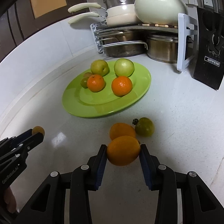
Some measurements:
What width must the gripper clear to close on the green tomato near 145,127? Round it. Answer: Approximately 1 inch.
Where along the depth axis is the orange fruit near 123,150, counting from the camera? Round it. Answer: Approximately 4 inches.
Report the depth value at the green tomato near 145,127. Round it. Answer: Approximately 6 inches.
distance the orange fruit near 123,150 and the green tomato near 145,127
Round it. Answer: Approximately 2 inches.
